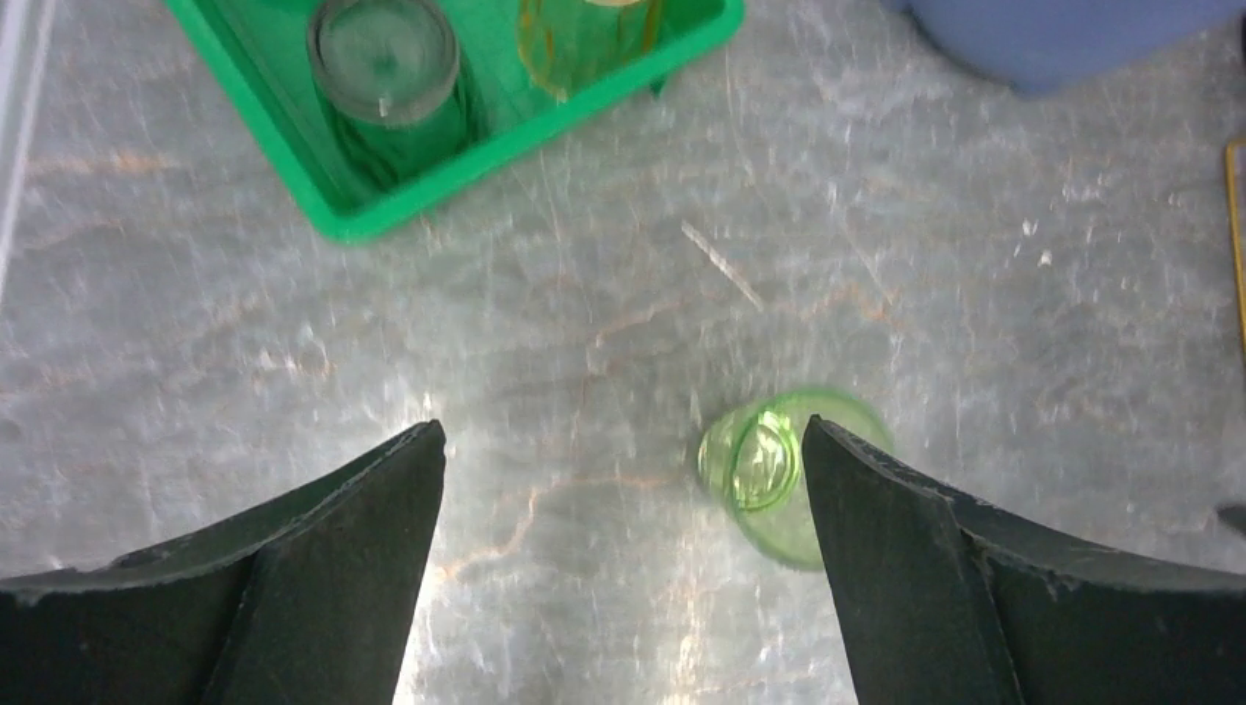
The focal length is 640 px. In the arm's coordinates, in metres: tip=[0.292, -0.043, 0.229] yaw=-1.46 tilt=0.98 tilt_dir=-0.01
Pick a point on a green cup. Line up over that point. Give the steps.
Green cup: pixel (750, 466)
Going straight down, the gripper lands at: (562, 425)
Offset right in the picture ≈ 0.079 m
Offset up in the picture ≈ -0.018 m
Picture right, in the arm's axes = (cos(yaw), sin(yaw)) = (cos(-1.46), sin(-1.46)) = (0.111, -0.994)
Picture up, in the arm's axes = (-sin(yaw), cos(yaw)) = (0.994, 0.111)
Move = offset right × picture right + offset up × picture up = 0.079 × (0.111, -0.994) + (-0.018) × (0.994, 0.111) = (-0.009, -0.081) m
Target = tip + move = (0.292, -0.043) + (-0.009, -0.081) = (0.283, -0.124) m
Distance to move = √((-0.009)² + (-0.081)²) = 0.081 m
Lined up before moving (within 0.02 m)? 0.081 ≥ 0.02, so no
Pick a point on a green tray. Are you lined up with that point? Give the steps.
Green tray: pixel (249, 33)
Going straight down, the gripper lands at: (562, 425)
Offset right in the picture ≈ -0.171 m
Offset up in the picture ≈ 0.213 m
Picture right, in the arm's axes = (cos(yaw), sin(yaw)) = (cos(-1.46), sin(-1.46)) = (0.111, -0.994)
Picture up, in the arm's axes = (-sin(yaw), cos(yaw)) = (0.994, 0.111)
Move = offset right × picture right + offset up × picture up = -0.171 × (0.111, -0.994) + 0.213 × (0.994, 0.111) = (0.193, 0.194) m
Target = tip + move = (0.292, -0.043) + (0.193, 0.194) = (0.485, 0.151) m
Distance to move = √(0.193² + 0.194²) = 0.274 m
Lined up (within 0.02 m)? 0.274 ≥ 0.02, so no
